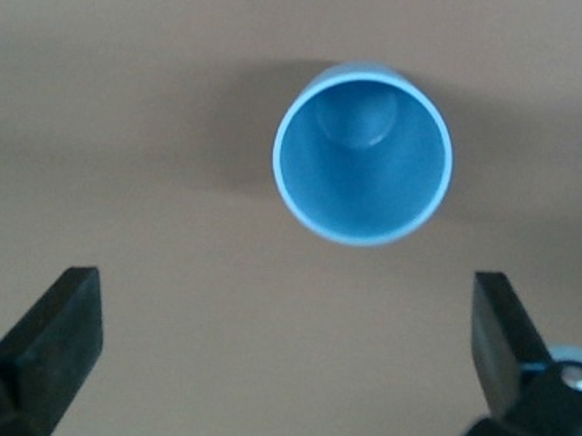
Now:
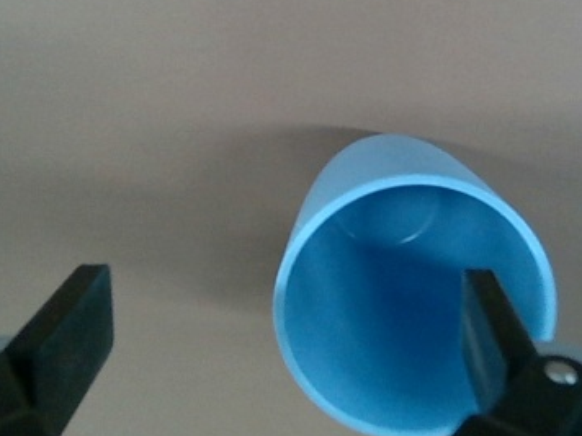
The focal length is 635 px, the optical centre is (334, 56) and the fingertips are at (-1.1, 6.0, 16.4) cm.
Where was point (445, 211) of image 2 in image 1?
[399, 117]
